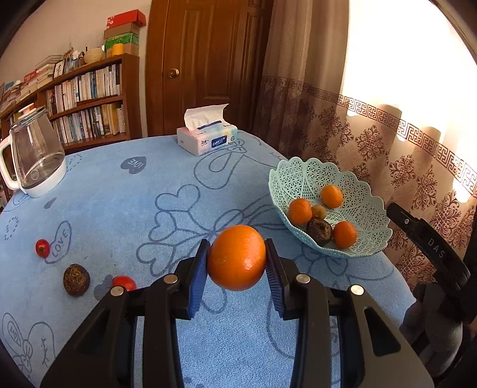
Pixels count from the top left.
Seen from the camera, the blue desk at pixel column 119, row 190 lies at a depth of 11 inches.
The basket at pixel column 301, row 169 has a depth from the camera of 13 inches.
From the viewpoint of this photo, the surface at column 320, row 279 is 8 inches away.
